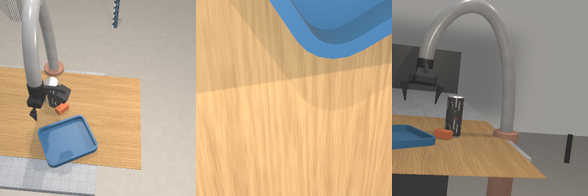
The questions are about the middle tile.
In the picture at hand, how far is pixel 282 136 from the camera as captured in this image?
0.780 ft

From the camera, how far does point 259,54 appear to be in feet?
0.66

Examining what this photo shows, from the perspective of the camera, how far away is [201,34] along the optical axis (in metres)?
0.19

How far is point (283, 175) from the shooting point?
0.26 m

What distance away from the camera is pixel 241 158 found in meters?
0.24

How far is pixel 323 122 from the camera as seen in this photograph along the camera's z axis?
0.24 metres

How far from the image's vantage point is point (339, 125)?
24.0 cm
